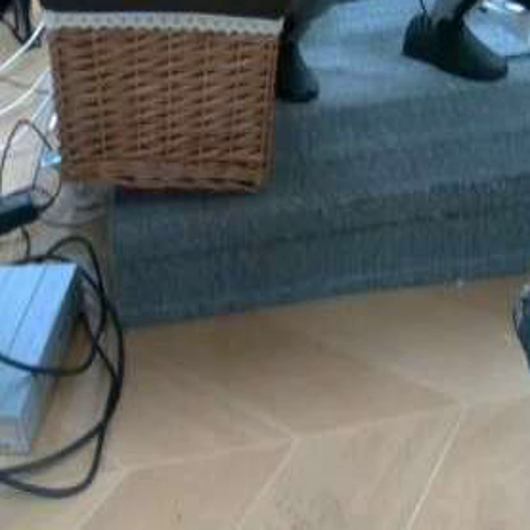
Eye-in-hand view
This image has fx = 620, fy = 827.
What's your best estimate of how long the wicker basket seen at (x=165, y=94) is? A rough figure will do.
around 11 inches
